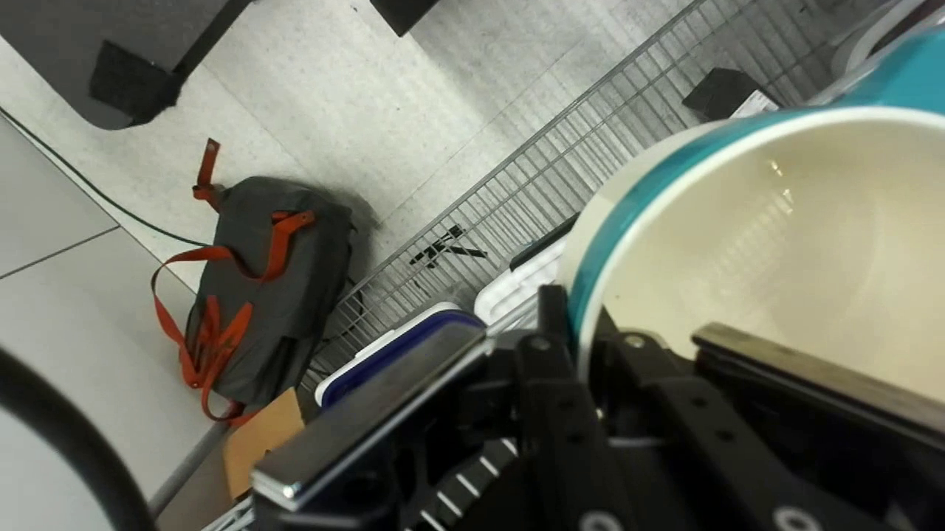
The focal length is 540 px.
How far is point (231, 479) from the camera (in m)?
0.906
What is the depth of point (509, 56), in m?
0.902
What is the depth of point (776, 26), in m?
0.757
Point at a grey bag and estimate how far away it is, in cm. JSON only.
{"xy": [288, 310], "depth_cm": 88.5}
